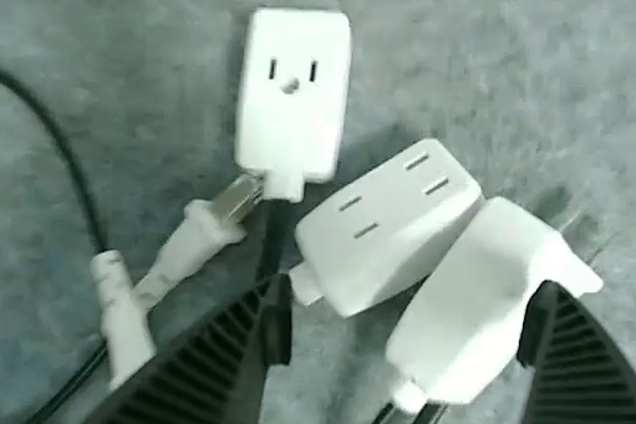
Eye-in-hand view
**Question:** Give me the depth of the two-slot socket block. [centimeters] Just the number.
**Answer:** 15.1

**Question:** Give me the depth of the slim white plug. [centimeters] Just the number.
**Answer:** 15.9

**Question:** Any idea how wide the two-slot socket block is (centimeters)? Just the number.
**Answer:** 3.3

